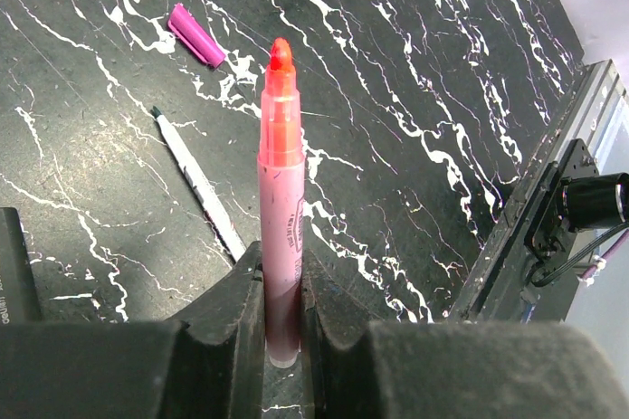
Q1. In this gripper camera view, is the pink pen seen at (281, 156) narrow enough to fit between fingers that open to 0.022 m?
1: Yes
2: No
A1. 1

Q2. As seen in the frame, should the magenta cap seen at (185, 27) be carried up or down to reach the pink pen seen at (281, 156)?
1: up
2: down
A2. 2

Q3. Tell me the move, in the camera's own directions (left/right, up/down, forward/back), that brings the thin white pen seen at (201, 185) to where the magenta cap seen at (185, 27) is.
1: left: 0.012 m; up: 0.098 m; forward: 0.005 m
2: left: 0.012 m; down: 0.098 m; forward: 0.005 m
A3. 1

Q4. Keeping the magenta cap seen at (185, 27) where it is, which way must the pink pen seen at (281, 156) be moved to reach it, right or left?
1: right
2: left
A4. 2

